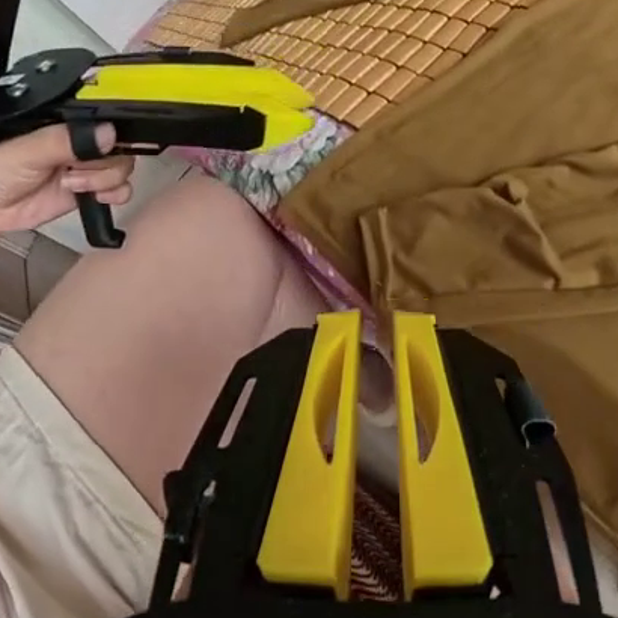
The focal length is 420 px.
Prompt: Please tell me whether pixel column 133, row 510 or pixel column 53, row 91 is farther from the camera.
A. pixel column 53, row 91 B. pixel column 133, row 510
Response: B

Prompt: So how far is pixel column 529, row 314 from pixel column 21, row 416?
A. 90.4 centimetres B. 35.1 centimetres C. 21.8 centimetres D. 56.3 centimetres
Response: B

Prompt: How far does pixel column 529, row 314 lie from the point of view of this shot?
A. 43.3 centimetres B. 23.7 centimetres C. 13.0 centimetres D. 7.1 centimetres
Response: B

Prompt: i need the depth for pixel column 492, row 201
A. 7.3 centimetres B. 3.8 centimetres C. 26.4 centimetres D. 13.9 centimetres
Response: C

Prompt: Farther one, pixel column 293, row 293 or pixel column 312, row 535?
A. pixel column 293, row 293 B. pixel column 312, row 535
Response: A

Prompt: I want to know how far pixel column 21, row 416 is from the camera.
A. 26.1 centimetres B. 45.6 centimetres C. 138.8 centimetres D. 79.6 centimetres
Response: A

